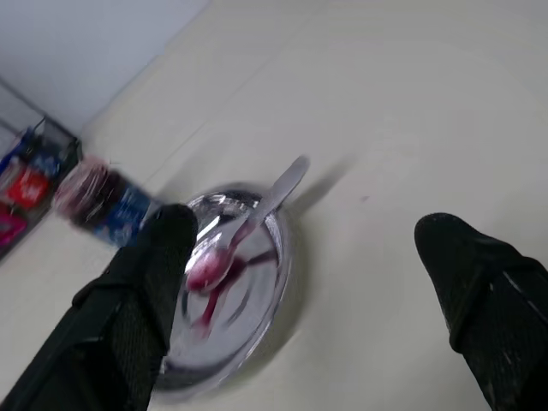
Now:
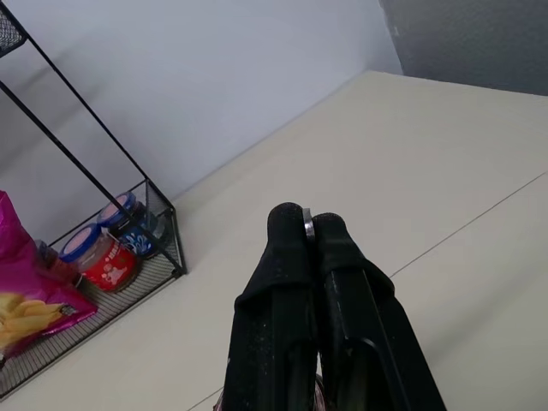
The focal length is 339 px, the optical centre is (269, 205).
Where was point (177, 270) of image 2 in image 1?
hidden
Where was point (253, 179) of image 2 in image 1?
[134, 99]
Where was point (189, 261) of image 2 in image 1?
hidden
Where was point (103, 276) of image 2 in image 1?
[23, 195]
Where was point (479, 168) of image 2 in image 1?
[257, 49]
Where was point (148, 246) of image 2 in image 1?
[57, 167]
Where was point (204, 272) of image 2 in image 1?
hidden
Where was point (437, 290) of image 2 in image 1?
[214, 130]
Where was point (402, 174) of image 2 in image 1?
[218, 66]
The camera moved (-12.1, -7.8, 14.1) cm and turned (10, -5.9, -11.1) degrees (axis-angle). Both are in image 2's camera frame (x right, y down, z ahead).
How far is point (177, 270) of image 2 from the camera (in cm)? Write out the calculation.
In image 1: hidden, so can't triangulate
Estimated depth: about 39.0 cm
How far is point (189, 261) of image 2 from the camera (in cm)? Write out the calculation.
In image 1: hidden, so can't triangulate
Estimated depth: about 41.0 cm
